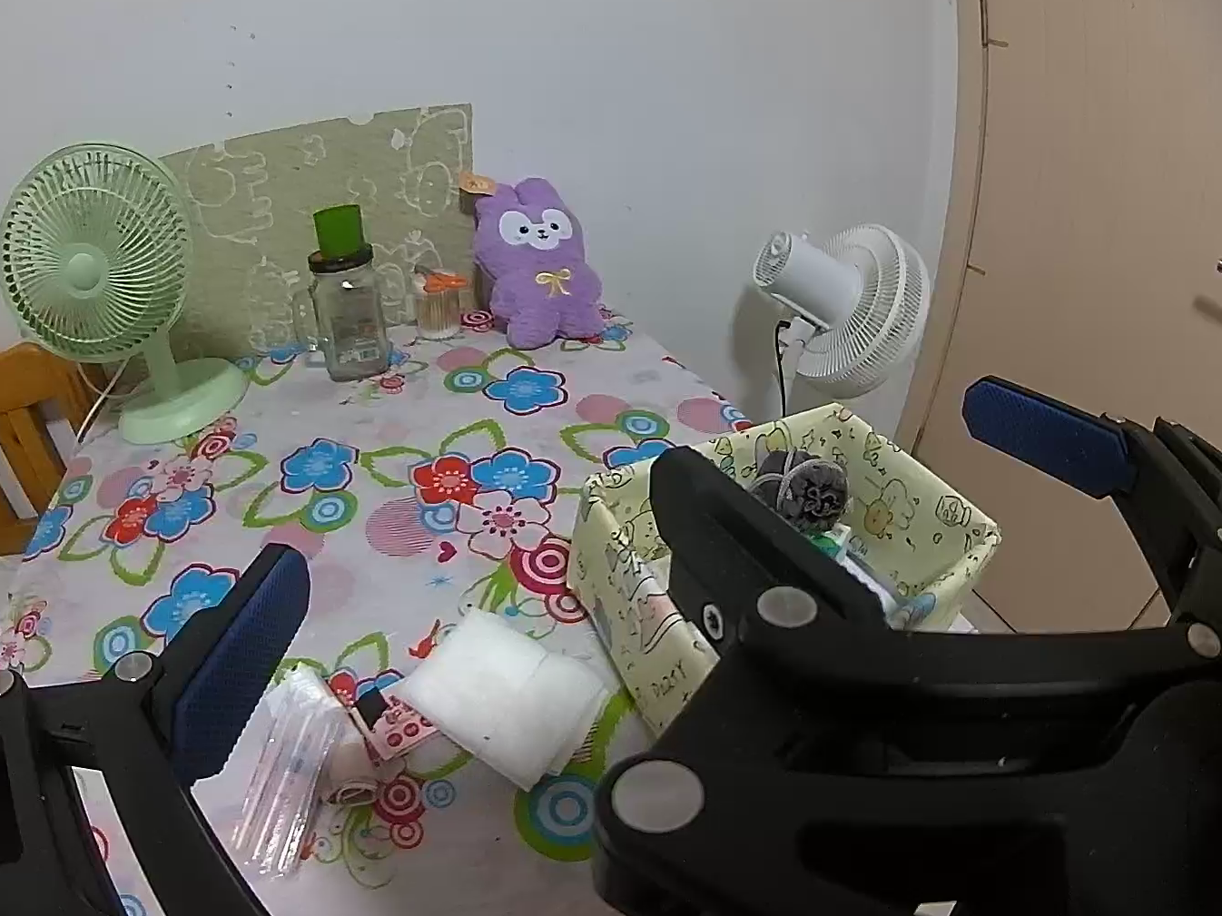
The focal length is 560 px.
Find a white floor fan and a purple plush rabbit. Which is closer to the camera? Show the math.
White floor fan: pixel (849, 300), depth ≈ 75.3 cm
Purple plush rabbit: pixel (540, 263), depth ≈ 64.9 cm
Comparison: 64.9 < 75.3
Closer to the camera: purple plush rabbit
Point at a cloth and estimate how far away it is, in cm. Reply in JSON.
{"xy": [513, 690], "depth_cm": 25.5}
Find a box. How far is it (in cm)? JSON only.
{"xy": [622, 572], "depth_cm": 24.6}
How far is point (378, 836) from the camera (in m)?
0.20
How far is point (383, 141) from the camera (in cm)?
63.7
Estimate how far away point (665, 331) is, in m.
0.92
